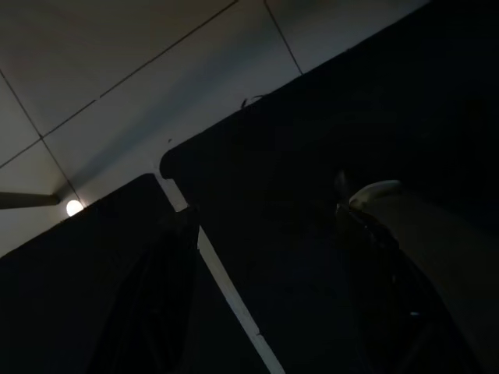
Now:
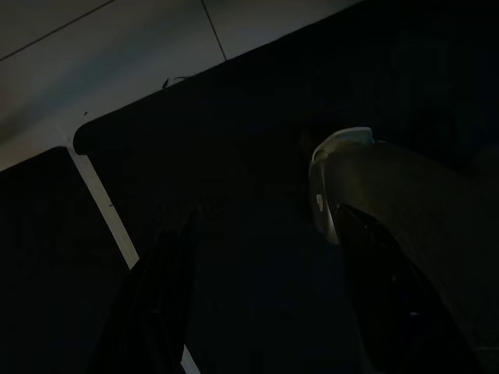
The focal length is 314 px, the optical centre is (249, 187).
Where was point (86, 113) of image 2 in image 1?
[170, 140]
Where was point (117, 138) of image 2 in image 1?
[199, 161]
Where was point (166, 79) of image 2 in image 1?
[244, 99]
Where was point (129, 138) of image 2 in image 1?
[210, 160]
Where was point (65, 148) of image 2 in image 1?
[153, 174]
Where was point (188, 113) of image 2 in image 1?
[266, 131]
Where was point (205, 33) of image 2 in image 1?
[279, 51]
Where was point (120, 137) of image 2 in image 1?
[202, 160]
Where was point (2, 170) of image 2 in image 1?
[100, 198]
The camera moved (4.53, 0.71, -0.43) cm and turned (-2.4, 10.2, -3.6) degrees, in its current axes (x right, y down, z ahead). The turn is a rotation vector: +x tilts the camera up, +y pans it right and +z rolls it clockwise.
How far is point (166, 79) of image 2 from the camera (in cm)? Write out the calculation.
Match in image 1: (244, 99)
Lens distortion: small
Corrected for the turn = (244, 99) rotated by (2.4, -10.2, 3.6) degrees = (193, 81)
Parallax in x = 193 − 166 = 27 px
Pixels from centre = 193 − 249 = -56 px
Depth = (focal length × move right − pixels from centre × move ahead) / parallax = (314 × 4.53 − (-56) × (-0.43)) / 27 = (1422.42 − 24.08) / 27 = 1398.34 / 27 = 51.8 cm
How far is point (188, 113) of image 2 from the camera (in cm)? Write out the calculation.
Match in image 1: (266, 131)
Lens distortion: small
Corrected for the turn = (266, 131) rotated by (2.4, -10.2, 3.6) degrees = (214, 116)
Parallax in x = 214 − 188 = 26 px
Pixels from centre = 214 − 249 = -35 px
Depth = (focal length × move right − pixels from centre × move ahead) / parallax = (314 × 4.53 − (-35) × (-0.43)) / 26 = (1422.42 − 15.05) / 26 = 1407.37 / 26 = 54.1 cm
